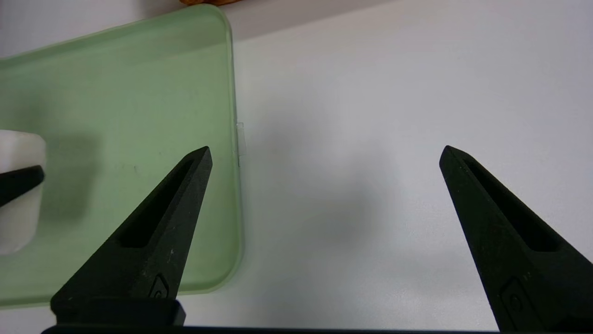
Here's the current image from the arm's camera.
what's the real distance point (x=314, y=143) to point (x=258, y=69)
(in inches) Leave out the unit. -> 3.7
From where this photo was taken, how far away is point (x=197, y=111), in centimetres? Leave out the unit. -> 28.5
